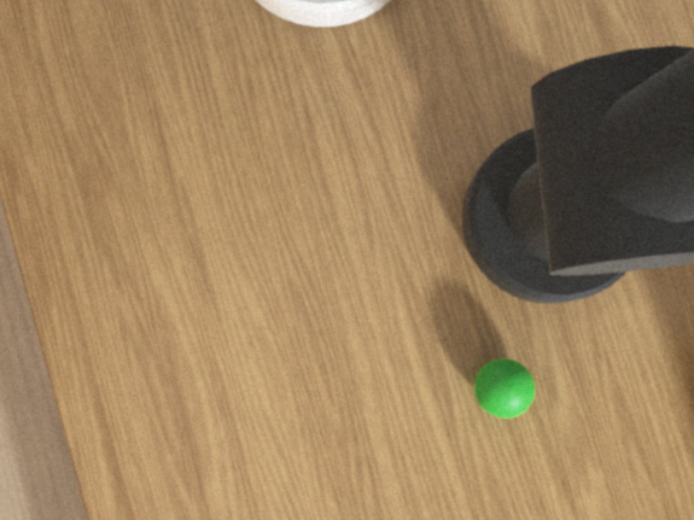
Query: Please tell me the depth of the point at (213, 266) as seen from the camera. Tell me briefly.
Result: It's roughly 60.2 centimetres from the lens.
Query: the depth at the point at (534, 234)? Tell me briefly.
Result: It's about 53.9 centimetres away.
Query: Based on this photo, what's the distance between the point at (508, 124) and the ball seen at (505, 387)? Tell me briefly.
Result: I get 19.0 centimetres.
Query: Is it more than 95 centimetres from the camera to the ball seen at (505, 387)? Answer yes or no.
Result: No
